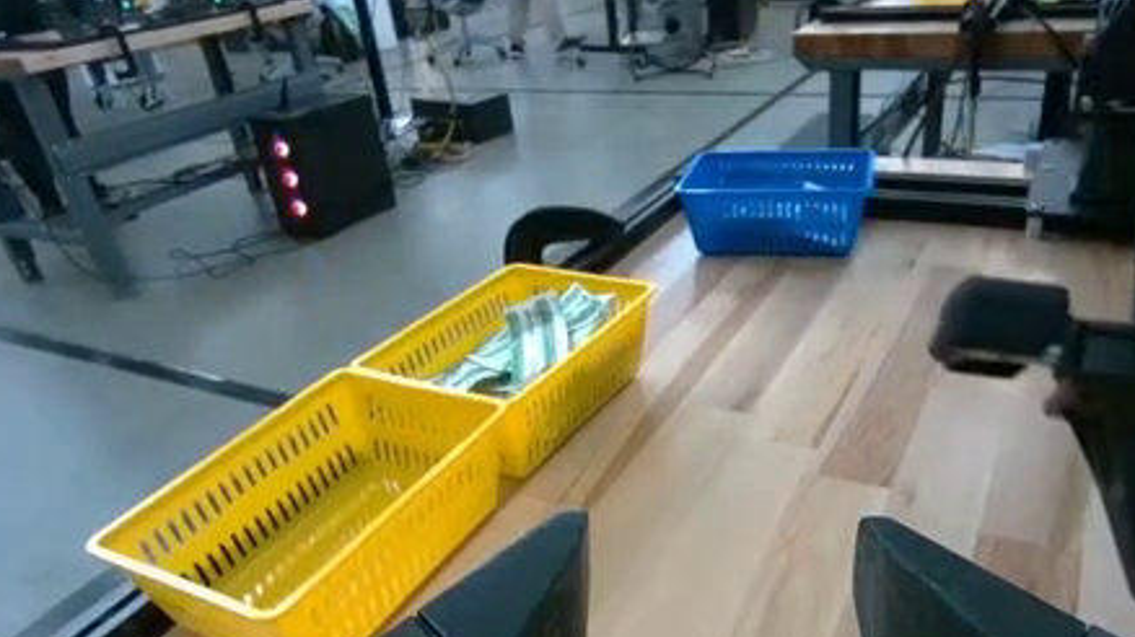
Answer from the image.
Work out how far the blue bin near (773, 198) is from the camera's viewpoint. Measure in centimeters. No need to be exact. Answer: 66 cm
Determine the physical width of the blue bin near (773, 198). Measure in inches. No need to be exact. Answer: 6 in
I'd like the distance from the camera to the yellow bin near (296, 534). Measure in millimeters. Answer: 422 mm
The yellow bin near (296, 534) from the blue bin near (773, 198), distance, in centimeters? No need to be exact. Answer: 43 cm
